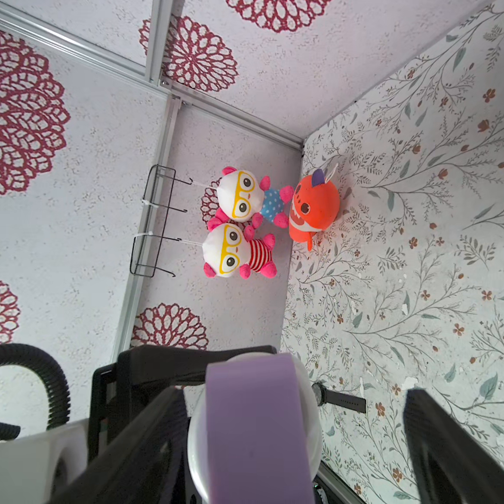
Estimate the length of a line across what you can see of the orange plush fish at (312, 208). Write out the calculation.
Actual size ~ 9.7 cm
Edge pixels: (294, 194), (331, 223)
Size in the image = sqrt((331 - 294)**2 + (223 - 194)**2) = 47 px
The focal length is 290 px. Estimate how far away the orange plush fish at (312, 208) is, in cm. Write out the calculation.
Depth = focal length * actual size / size in the image = 290 * 9.7 / 47 = 59.9 cm
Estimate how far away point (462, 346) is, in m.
0.36
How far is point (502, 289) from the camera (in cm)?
33.8
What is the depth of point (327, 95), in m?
0.70
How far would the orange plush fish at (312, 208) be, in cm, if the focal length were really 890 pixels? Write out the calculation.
Depth = focal length * actual size / size in the image = 890 * 9.7 / 47 = 183.7 cm
